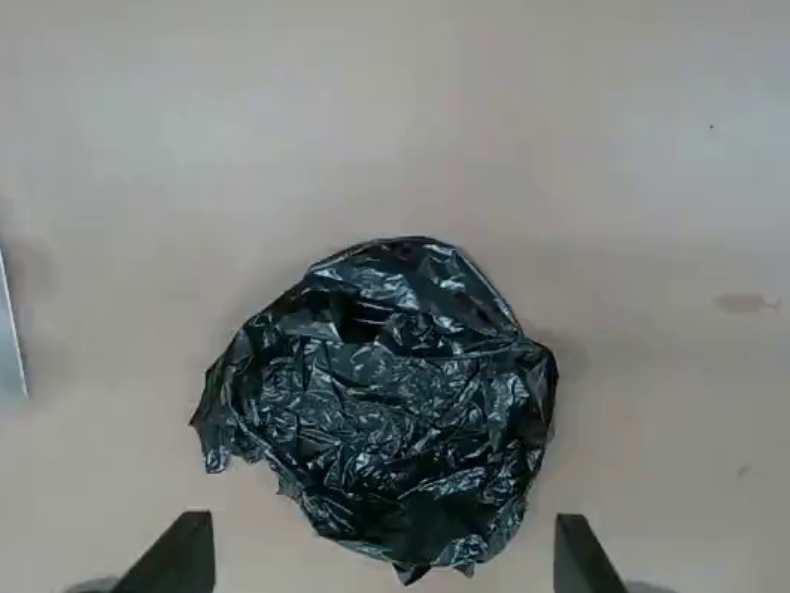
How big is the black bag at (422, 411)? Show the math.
Real size ≈ 33.7 cm
Edges: (256, 316), (534, 475)
Apparent size = √((534 − 256)² + (475 − 316)²) = 320 px
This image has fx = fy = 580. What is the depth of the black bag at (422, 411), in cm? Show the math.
Distance from the camera = focal length × real size / apparent size = 580 × 33.7 / 320 = 61.1 cm
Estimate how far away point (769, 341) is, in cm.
64.0
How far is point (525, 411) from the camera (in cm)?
62.0
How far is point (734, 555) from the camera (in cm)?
70.6
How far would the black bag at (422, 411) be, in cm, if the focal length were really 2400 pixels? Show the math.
Distance from the camera = focal length × real size / apparent size = 2400 × 33.7 / 320 = 252.8 cm
